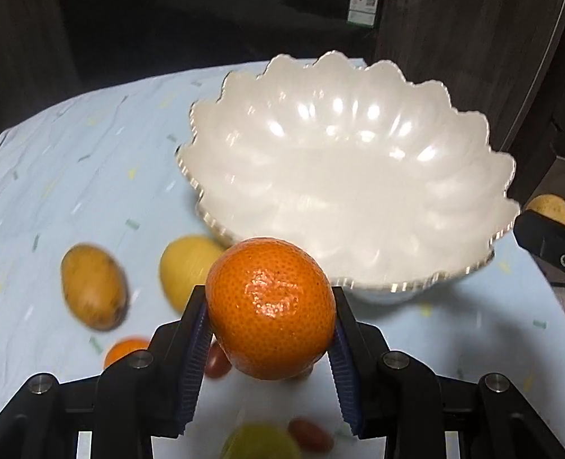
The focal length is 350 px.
Ranking the surface at (386,226) and the surface at (321,65) by distance from the camera, which comes out farther? Tell me briefly. The surface at (321,65), by depth.
Which is the more distant of the surface at (105,386) and the surface at (391,214)? Answer in a sentence. The surface at (391,214) sits farther back.
Camera-wise, the surface at (11,272) or the surface at (473,149), which is closer? Answer in a sentence. The surface at (11,272) sits closer.
Give the depth of the surface at (457,290) relative to the camera. Answer in a sentence. It's about 256 mm away.
How far is it from the surface at (457,290) over to the surface at (386,226)? Answer in a sentence. My estimate is 82 mm.
Let me check the distance from the surface at (11,272) to the surface at (391,214). Tell me briefly. 345 mm or so.
